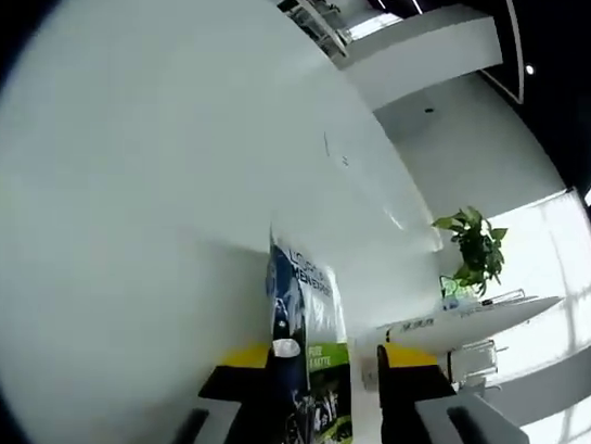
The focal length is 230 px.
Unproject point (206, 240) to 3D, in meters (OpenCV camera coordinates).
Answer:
(-0.046, 0.009, 0.111)

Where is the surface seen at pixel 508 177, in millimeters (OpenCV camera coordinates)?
(2298, -568, 1682)

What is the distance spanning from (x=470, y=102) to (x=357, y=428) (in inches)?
139.08

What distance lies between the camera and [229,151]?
0.477 ft

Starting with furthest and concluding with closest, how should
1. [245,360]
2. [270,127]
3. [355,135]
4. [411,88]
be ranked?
[411,88]
[355,135]
[270,127]
[245,360]

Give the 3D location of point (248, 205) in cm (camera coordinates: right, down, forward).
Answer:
(-3.0, -1.0, 14.3)

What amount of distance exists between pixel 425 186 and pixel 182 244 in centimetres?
274.4

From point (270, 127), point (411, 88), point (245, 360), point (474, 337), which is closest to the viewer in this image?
point (245, 360)

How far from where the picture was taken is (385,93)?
7.129 feet

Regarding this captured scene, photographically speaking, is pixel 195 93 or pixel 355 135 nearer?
pixel 195 93

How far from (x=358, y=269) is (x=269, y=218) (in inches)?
4.88

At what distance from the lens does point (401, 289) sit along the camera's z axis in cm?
32.7

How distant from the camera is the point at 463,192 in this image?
201.6 cm

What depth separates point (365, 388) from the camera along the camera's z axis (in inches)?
6.29

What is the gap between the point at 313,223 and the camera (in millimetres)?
195

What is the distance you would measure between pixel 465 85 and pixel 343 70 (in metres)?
2.000

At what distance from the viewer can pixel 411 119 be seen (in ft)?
8.682

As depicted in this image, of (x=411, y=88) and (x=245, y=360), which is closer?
(x=245, y=360)

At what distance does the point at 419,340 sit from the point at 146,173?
207 mm

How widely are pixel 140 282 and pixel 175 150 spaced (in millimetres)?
72

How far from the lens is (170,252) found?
93 millimetres

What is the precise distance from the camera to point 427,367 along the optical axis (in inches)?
2.76
